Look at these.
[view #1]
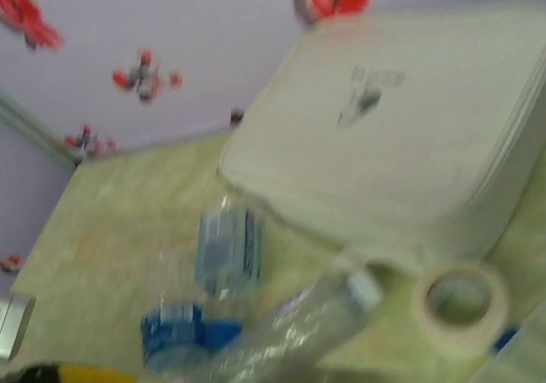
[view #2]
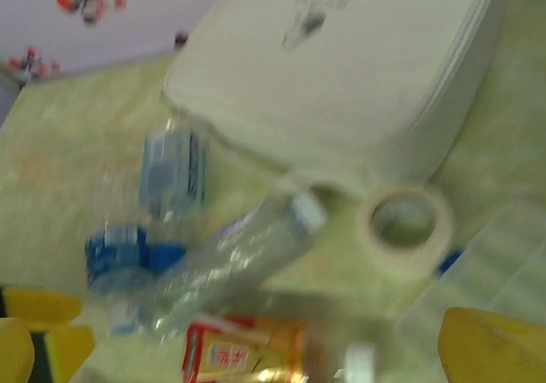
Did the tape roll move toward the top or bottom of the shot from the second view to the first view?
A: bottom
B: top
A
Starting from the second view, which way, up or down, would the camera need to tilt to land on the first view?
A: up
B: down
A
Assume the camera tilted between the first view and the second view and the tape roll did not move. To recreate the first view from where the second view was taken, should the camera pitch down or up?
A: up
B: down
A
